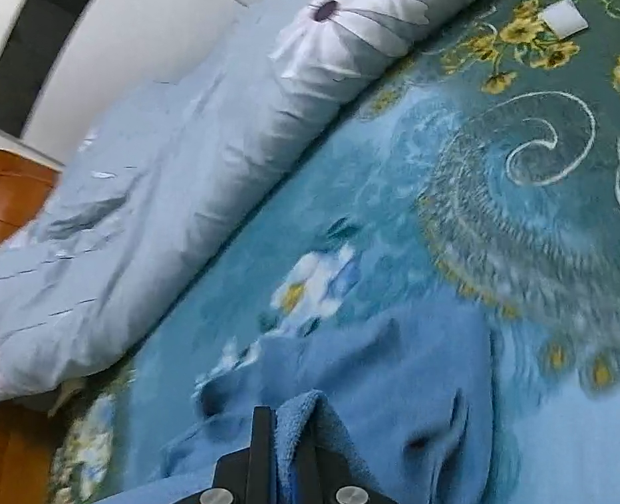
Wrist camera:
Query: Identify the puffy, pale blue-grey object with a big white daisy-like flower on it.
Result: It is a folded or rolled piece of soft bedding, such as a quilt.
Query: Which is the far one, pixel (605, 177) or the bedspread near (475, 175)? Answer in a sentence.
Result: I'd go with the bedspread near (475, 175).
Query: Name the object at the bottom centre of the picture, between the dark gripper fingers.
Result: It is a piece of blue cloth that looks like a towel.
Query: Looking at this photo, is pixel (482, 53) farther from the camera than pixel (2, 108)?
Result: No
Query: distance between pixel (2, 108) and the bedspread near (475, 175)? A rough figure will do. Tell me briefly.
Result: approx 1.97 metres
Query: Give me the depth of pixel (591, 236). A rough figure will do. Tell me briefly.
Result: Roughly 0.17 metres.
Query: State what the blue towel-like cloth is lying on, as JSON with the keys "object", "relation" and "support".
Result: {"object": "blue cloth", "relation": "on", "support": "patterned floral fabric"}
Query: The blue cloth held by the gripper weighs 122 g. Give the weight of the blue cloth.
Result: 122 g
